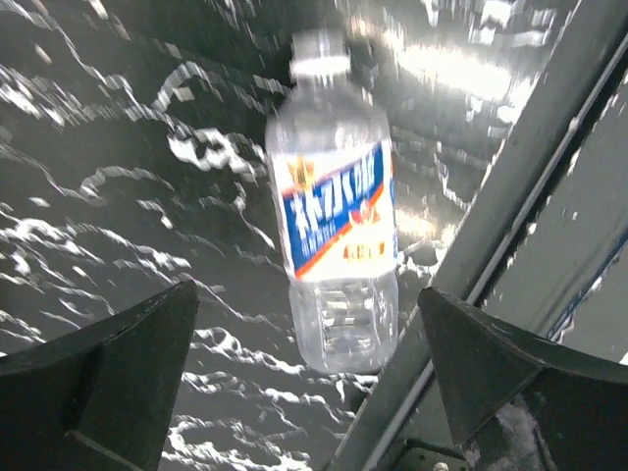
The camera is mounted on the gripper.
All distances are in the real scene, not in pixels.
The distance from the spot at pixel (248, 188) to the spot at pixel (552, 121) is 196 mm.
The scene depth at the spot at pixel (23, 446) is 64 mm.
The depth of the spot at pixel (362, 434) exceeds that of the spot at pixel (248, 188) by 95 mm.
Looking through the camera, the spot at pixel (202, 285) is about 296 mm away.
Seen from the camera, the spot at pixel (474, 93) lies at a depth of 226 mm.
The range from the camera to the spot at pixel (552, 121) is 231 mm.
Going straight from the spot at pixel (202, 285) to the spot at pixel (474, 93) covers 230 mm.
